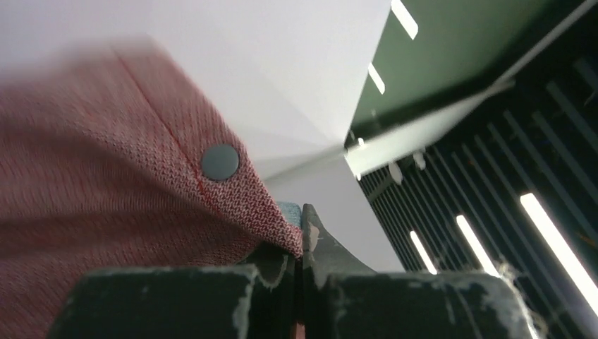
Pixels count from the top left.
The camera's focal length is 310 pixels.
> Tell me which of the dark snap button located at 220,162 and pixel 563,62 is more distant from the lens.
pixel 563,62
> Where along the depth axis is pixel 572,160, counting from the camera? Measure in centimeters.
206.2
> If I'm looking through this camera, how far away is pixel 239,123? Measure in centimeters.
60.1
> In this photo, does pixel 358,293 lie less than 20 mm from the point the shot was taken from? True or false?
False.
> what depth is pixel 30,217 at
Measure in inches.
4.7
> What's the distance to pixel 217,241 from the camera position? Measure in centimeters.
11.6
